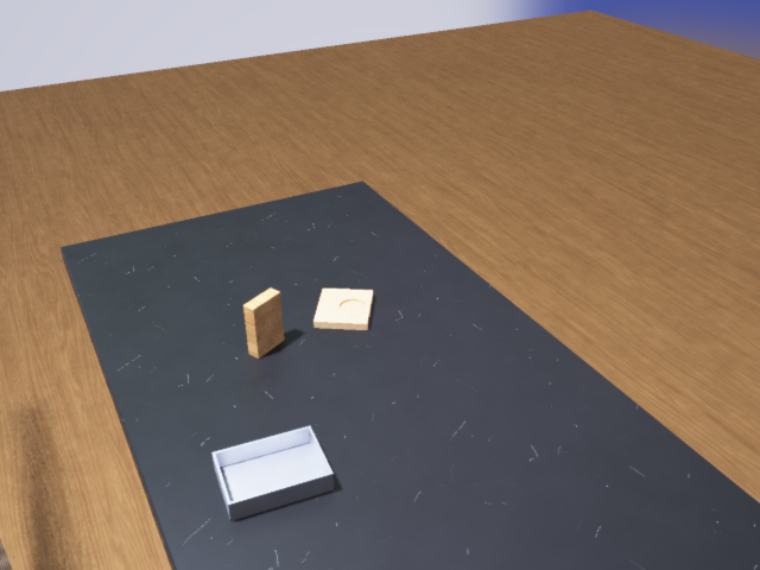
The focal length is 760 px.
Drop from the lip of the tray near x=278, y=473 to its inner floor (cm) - 1.9 centimetres
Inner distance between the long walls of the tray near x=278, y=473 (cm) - 6.5 centimetres
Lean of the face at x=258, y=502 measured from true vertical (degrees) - 1 degree
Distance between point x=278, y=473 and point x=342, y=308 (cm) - 28.7 centimetres
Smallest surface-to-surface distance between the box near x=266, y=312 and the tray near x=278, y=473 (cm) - 15.5 centimetres
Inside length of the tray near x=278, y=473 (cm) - 9.4 centimetres
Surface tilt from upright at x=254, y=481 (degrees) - 90 degrees
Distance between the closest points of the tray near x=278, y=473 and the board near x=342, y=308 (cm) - 20.0 centimetres
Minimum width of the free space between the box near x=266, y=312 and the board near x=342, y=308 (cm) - 4.3 centimetres
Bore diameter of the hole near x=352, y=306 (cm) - 3.3 centimetres
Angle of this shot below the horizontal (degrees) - 32 degrees
